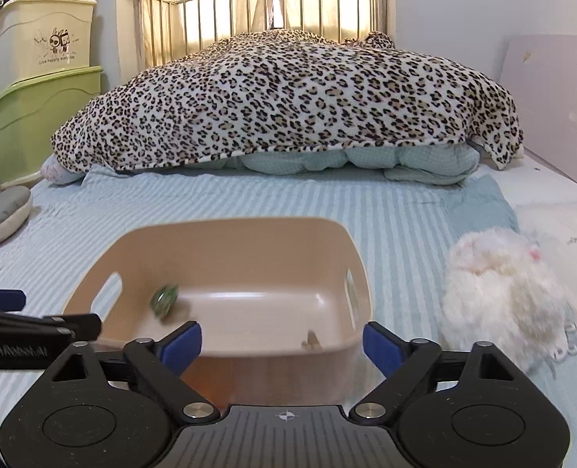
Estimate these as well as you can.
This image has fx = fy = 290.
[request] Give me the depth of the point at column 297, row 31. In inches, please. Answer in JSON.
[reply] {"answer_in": 56.3}
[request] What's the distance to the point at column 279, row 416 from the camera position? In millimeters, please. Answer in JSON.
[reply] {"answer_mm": 53}
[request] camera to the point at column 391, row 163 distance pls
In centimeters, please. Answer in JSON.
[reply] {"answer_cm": 75.3}
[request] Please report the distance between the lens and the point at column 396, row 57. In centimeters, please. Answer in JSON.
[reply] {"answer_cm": 61.5}
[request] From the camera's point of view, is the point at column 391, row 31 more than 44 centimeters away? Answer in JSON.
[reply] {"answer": true}
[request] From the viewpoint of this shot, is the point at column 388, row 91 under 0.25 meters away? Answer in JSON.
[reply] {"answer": false}
